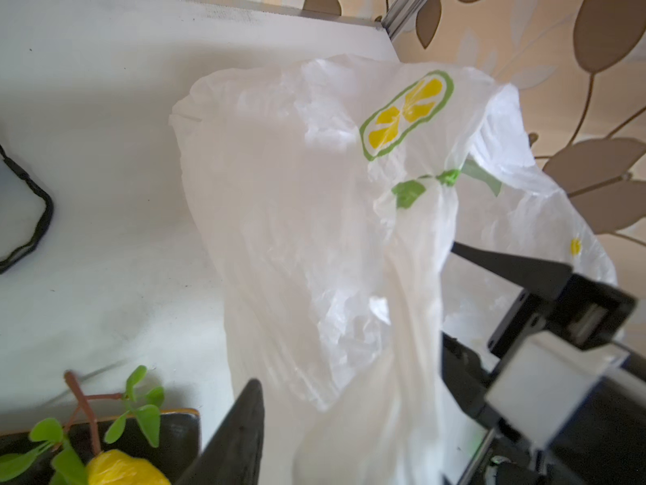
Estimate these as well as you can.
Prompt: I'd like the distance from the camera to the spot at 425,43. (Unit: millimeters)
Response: The camera is 593 millimeters from the spot at 425,43.

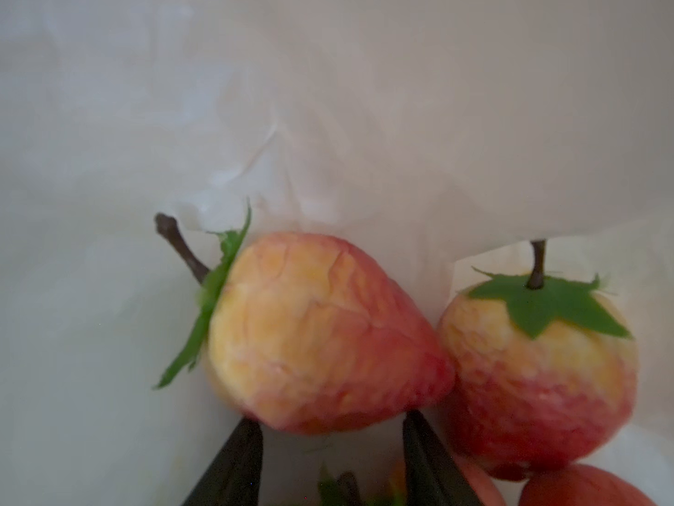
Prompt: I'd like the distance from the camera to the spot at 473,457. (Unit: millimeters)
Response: The camera is 97 millimeters from the spot at 473,457.

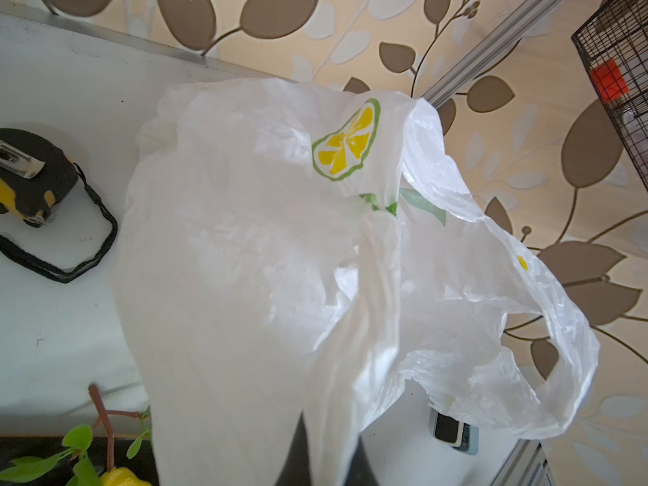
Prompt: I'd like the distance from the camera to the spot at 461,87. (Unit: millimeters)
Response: The camera is 628 millimeters from the spot at 461,87.

